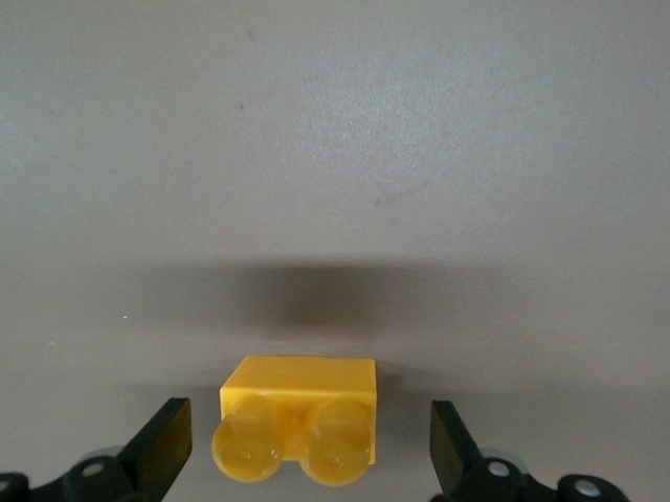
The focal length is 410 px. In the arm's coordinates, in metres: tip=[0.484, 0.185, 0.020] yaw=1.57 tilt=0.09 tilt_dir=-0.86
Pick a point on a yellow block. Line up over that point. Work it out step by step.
Yellow block: at (304, 388)
Spot straight below the gripper: (312, 408)
Error right in the picture ≈ -0.004 m
Error up in the picture ≈ 0.009 m
Picture right, in the arm's axes = (cos(yaw), sin(yaw)) = (cos(1.57), sin(1.57)) = (0.001, 1.000)
Picture up, in the arm's axes = (-sin(yaw), cos(yaw)) = (-1.000, 0.001)
Move = error right * picture right + error up * picture up = -0.004 * (0.001, 1.000) + 0.009 * (-1.000, 0.001) = (-0.009, -0.004) m
Target = tip + move = (0.484, 0.185) + (-0.009, -0.004) = (0.475, 0.181) m
Length of the move = sqrt((-0.009)^2 + (-0.004)^2) = 0.010 m
Lined up before moving (within 0.02 m)? 0.010 < 0.02, so yes
